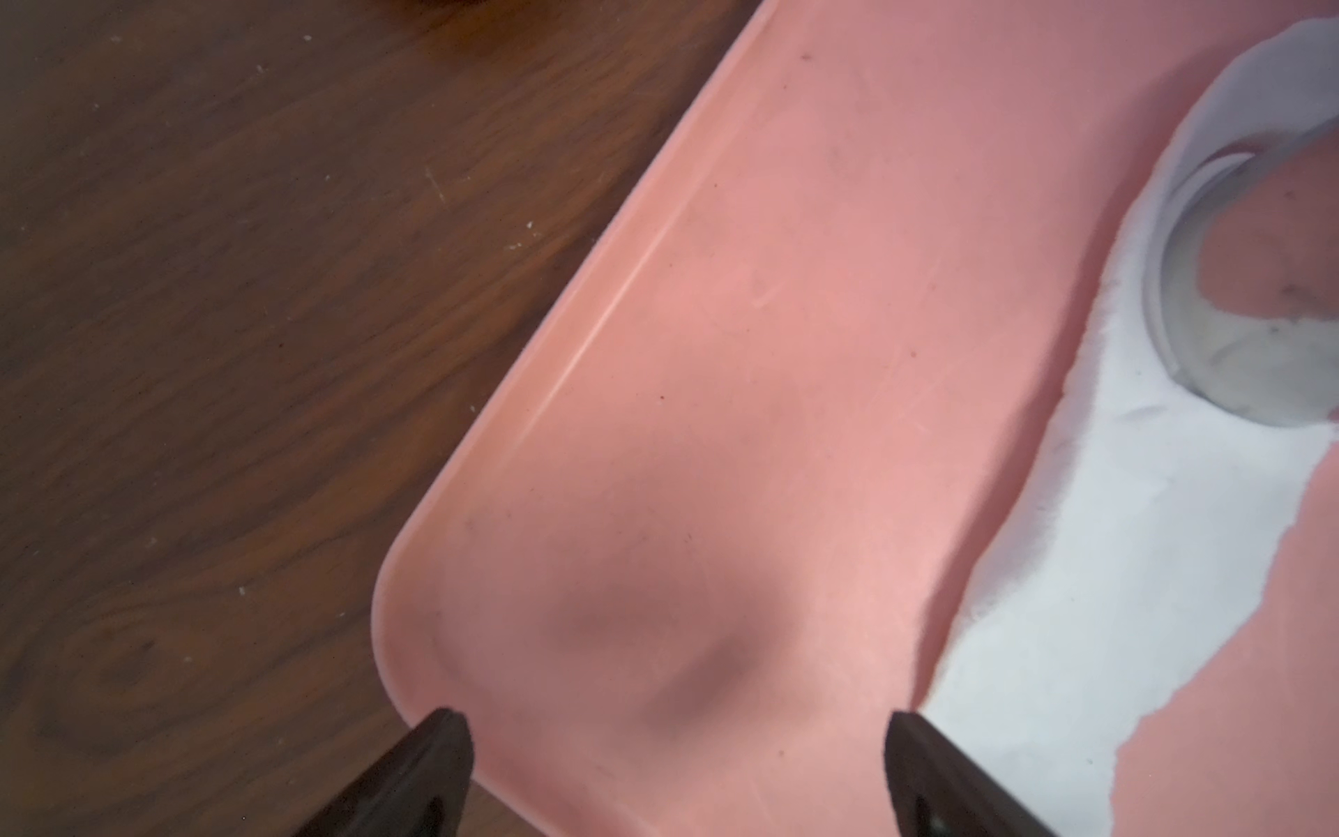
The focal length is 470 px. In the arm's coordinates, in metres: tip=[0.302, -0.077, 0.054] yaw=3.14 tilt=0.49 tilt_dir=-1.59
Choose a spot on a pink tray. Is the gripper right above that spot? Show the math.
Pink tray: at (704, 521)
Going straight down, the gripper lands at: (670, 626)
Offset right in the image ~ 0.010 m
Offset up in the image ~ 0.027 m
Image right, in the arm's axes = (cos(yaw), sin(yaw)) = (cos(3.14), sin(3.14)) = (-1.000, 0.002)
Image up, in the arm's axes = (-sin(yaw), cos(yaw)) = (-0.002, -1.000)
Move = offset right * image right + offset up * image up = 0.010 * (-1.000, 0.002) + 0.027 * (-0.002, -1.000) = (-0.010, -0.027) m
Goal = tip + move = (0.302, -0.077) + (-0.010, -0.027) = (0.292, -0.104) m
Distance to move = sqrt((-0.010)**2 + (-0.027)**2) = 0.029 m
Lined up (within 0.02 m)? 0.029 >= 0.02, so no
